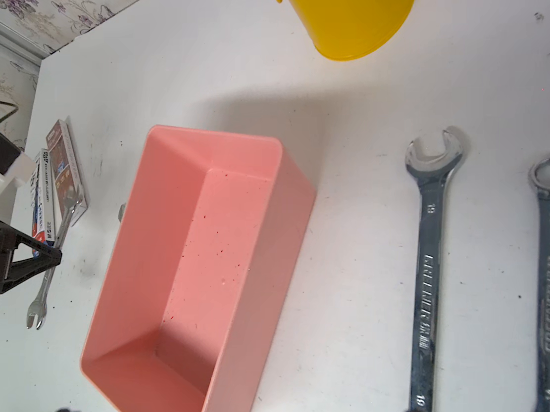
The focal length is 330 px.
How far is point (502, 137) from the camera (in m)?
0.230
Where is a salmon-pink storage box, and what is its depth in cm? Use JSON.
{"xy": [268, 278], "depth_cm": 26.4}
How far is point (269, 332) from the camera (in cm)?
28.8
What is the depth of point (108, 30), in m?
0.578
